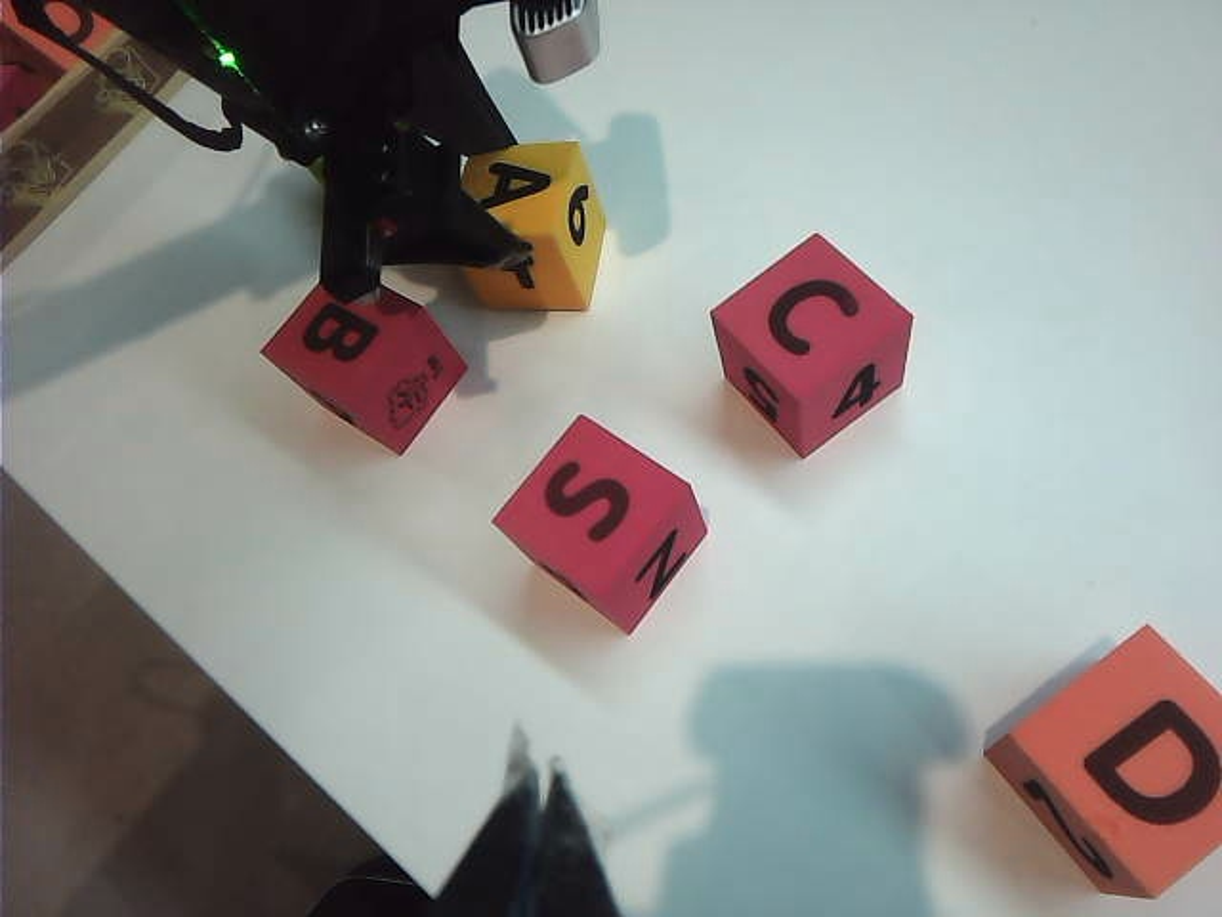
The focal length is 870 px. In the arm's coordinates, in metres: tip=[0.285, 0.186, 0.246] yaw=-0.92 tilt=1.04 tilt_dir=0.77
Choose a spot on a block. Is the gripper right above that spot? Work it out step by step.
Block: pixel (1114, 763)
Where the gripper would land: (736, 872)
Error right in the image ≈ 0.107 m
Error up in the image ≈ 0.027 m
Image right, in the arm's axes = (cos(yaw), sin(yaw)) = (cos(-0.92), sin(-0.92)) = (0.606, -0.796)
Image up, in the arm's axes = (-sin(yaw), cos(yaw)) = (0.796, 0.606)
Move = error right × image right + error up × image up = 0.107 × (0.606, -0.796) + 0.027 × (0.796, 0.606) = (0.086, -0.069) m
Goal = tip + move = (0.285, 0.186) + (0.086, -0.069) = (0.371, 0.117) m
Distance to move = √(0.086² + (-0.069)²) = 0.110 m
Lined up (within 0.02 m)? 0.110 ≥ 0.02, so no
